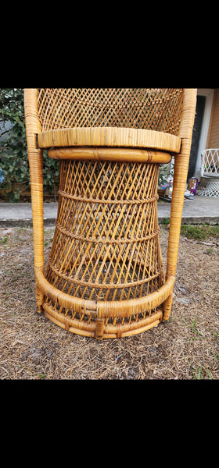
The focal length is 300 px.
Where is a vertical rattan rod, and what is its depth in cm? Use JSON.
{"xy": [179, 187], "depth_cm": 100.9}
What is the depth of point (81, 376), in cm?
86.5
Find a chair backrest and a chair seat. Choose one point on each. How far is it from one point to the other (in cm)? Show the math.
Chair backrest: pixel (111, 108), depth: about 125.1 cm
Chair seat: pixel (109, 138), depth: about 82.4 cm
Gap across the image: about 25.6 cm
Depth gap = 125.1 - 82.4 = 42.7 cm
Straight-line distance = sqrt(gap across the image^2 + depth gap^2) = sqrt(25.6^2 + 42.7^2) = 49.8 cm
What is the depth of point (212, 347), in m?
0.996
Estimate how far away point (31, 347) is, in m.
0.965
